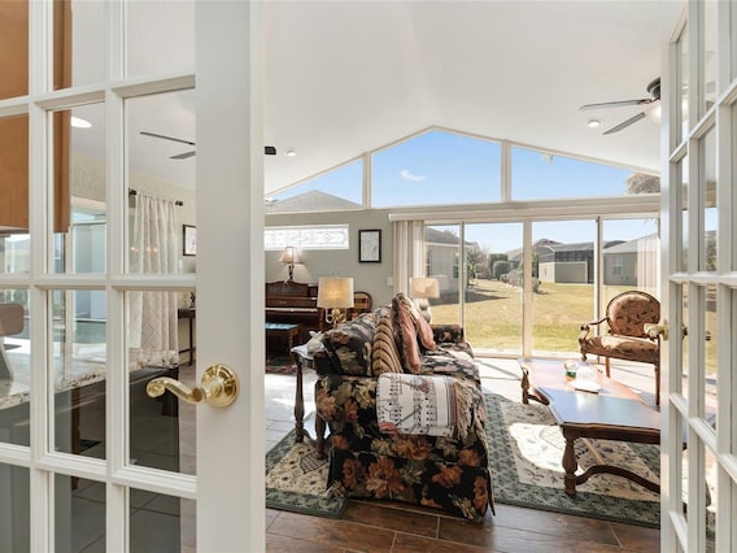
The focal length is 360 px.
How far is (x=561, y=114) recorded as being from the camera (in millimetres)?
3786

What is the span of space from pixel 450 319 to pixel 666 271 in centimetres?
427

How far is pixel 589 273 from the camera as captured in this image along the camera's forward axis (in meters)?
4.69

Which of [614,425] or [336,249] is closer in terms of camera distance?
[614,425]

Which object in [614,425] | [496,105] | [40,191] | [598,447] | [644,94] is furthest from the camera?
[496,105]

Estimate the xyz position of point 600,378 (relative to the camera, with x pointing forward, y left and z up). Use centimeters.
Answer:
(279, -184, -81)

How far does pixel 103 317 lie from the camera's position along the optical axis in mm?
670

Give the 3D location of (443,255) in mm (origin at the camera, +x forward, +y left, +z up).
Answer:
(5188, -1093, 308)

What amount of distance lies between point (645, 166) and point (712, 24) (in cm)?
467

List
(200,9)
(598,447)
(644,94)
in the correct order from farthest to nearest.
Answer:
(644,94) > (598,447) > (200,9)

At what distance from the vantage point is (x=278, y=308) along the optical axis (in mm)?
5334

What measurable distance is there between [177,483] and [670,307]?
1201 mm

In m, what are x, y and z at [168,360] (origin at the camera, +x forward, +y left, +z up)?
(0.78, 0.42, -0.18)

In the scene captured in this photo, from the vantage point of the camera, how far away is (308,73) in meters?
3.24

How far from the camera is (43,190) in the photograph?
70cm

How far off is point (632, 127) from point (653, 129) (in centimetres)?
21

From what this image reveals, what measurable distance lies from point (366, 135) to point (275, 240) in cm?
216

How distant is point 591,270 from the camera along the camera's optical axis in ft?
15.4

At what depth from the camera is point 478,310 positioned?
5.11m

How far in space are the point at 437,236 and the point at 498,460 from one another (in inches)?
134

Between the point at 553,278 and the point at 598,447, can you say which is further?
the point at 553,278

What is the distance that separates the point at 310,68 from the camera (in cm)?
317

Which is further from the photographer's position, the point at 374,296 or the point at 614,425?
the point at 374,296
